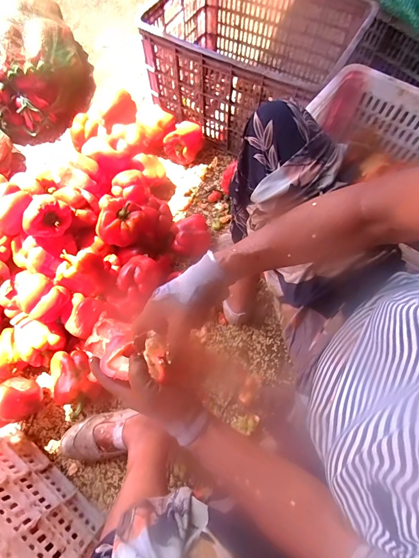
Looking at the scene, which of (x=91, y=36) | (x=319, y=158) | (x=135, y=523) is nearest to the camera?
(x=135, y=523)

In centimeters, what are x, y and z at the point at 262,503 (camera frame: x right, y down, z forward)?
(5.7, 24.5, 34.6)

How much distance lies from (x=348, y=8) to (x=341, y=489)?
105.7 centimetres

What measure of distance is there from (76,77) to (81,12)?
57.7cm

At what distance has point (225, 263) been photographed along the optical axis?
383 millimetres

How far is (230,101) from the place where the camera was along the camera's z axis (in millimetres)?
852

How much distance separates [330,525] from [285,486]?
0.05 metres

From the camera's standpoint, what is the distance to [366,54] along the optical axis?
950 mm

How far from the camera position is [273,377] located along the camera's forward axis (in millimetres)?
731

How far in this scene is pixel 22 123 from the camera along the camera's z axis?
38.74 inches

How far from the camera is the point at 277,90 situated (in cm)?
75.6

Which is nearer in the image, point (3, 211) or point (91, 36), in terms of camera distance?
point (3, 211)

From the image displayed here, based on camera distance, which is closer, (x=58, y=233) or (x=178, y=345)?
(x=178, y=345)

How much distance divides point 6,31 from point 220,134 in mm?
699

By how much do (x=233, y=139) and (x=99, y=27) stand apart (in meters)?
0.82

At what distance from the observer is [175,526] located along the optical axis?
0.36m

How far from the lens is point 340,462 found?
0.29 meters

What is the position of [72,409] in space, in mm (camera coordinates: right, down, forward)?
(-321, 305, 710)

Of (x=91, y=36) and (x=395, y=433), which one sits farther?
(x=91, y=36)

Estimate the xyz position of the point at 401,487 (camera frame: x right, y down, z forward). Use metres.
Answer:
(0.127, 0.139, 0.218)

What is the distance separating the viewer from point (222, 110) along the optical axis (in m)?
0.90

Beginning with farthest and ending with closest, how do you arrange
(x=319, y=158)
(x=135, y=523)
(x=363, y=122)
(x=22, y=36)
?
(x=22, y=36) → (x=363, y=122) → (x=319, y=158) → (x=135, y=523)

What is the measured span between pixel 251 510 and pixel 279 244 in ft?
0.98
